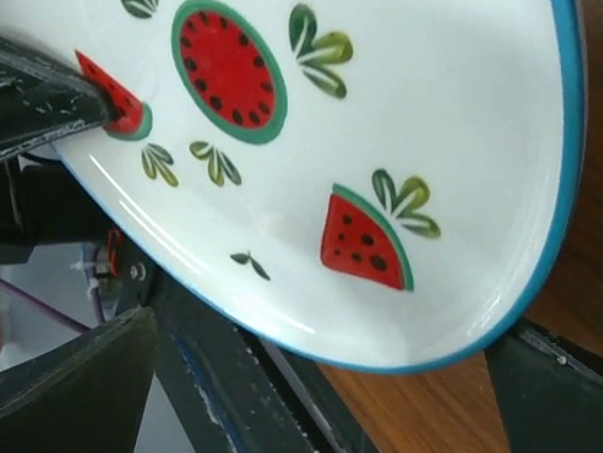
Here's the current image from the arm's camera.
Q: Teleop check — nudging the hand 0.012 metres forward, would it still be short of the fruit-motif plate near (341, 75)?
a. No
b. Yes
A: b
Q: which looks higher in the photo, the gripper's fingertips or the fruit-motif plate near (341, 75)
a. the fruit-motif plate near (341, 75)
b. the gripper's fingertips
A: a
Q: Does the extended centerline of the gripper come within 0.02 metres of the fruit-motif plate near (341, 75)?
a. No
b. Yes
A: a
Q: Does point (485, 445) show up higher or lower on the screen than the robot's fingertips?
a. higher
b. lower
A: b
